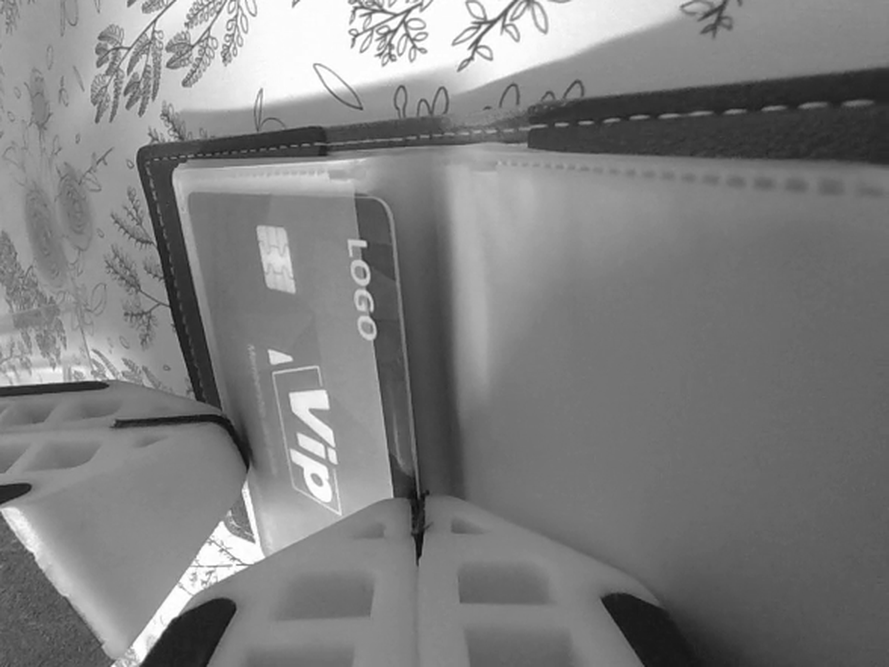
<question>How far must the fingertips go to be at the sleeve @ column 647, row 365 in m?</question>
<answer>Distance is 0.05 m.</answer>
